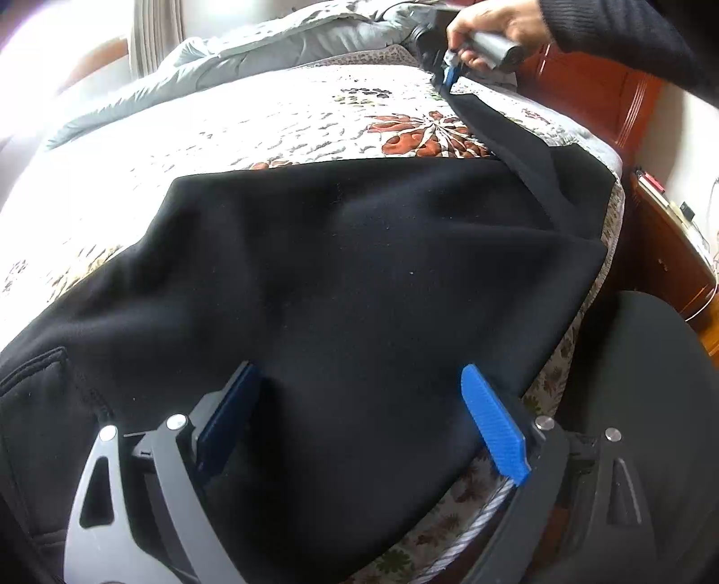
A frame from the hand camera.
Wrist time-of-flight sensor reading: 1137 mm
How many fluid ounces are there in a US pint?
There are 16 US fluid ounces in a US pint.
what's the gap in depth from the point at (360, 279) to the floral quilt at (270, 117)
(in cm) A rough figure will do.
About 16 cm further away.
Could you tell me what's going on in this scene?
A large piece of black clothing is spread over a bed with a floral quilted cover. At the far right, a hand is holding a gray tool that grips one end of the dark fabric. Gray gripper jaws with blue pads show at the bottom of the view.
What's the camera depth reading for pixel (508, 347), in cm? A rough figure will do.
Close to 11 cm.
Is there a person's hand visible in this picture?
Yes, a hand is reaching in near the top right, holding a gray and black device.
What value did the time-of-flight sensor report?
1137 mm
